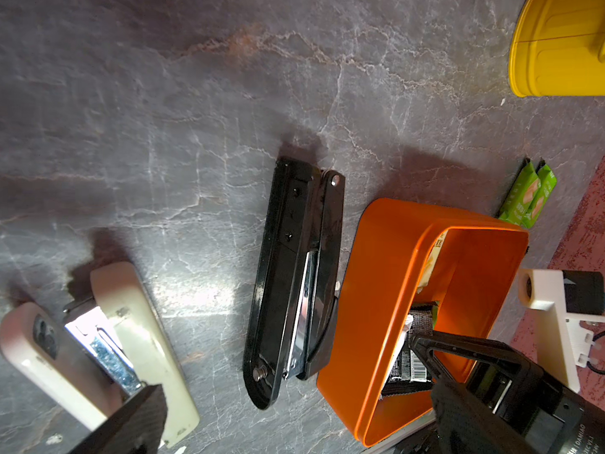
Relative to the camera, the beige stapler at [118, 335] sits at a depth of 12.0 centimetres.
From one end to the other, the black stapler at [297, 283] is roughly 12.6 centimetres.
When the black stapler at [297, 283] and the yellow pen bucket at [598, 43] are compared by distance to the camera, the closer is the black stapler.
